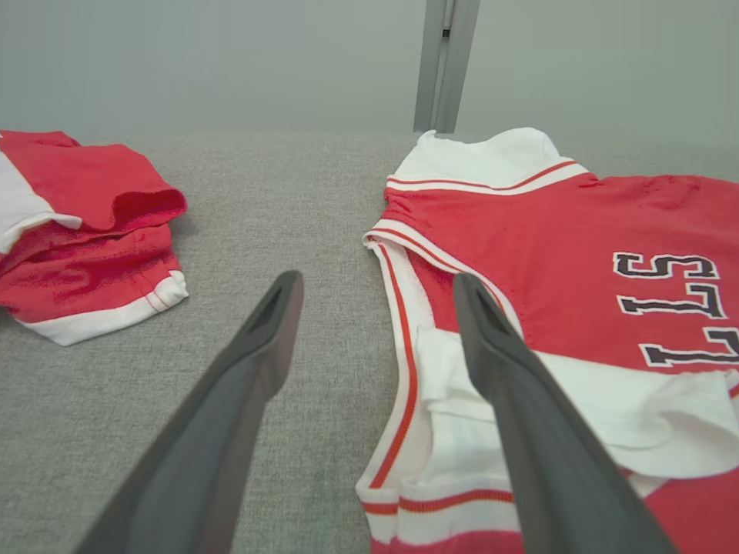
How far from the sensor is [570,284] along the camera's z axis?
21.9cm

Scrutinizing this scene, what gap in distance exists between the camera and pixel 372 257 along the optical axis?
9.17 inches

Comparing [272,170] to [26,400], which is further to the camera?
[272,170]

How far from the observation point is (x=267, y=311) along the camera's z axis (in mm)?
90

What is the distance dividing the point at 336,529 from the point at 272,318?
99 millimetres

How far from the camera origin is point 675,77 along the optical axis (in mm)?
664

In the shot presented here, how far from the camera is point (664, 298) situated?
213 millimetres

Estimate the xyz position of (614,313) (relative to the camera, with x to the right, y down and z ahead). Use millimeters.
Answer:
(133, 20, 205)

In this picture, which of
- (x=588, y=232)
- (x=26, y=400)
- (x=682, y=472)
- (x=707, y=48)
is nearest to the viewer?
(x=682, y=472)

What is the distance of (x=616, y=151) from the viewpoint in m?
0.38

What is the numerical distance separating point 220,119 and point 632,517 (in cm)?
76.5

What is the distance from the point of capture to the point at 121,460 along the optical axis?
0.15m

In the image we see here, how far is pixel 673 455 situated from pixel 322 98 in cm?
68.1

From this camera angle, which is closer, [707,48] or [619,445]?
[619,445]

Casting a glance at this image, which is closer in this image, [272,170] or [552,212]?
[552,212]

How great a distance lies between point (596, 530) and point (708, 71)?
0.94 metres

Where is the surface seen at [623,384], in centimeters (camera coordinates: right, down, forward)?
(10.7, 4.5, 15.9)

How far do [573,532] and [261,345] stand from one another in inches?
2.39

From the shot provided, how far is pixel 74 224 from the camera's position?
19.5 centimetres

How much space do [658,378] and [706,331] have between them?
0.07 meters

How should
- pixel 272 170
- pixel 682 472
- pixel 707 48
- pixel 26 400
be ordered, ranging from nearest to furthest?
pixel 682 472
pixel 26 400
pixel 272 170
pixel 707 48

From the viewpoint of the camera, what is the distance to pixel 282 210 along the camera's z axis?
0.27 meters

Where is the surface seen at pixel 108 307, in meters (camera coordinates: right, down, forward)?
(-0.135, 0.016, 0.193)
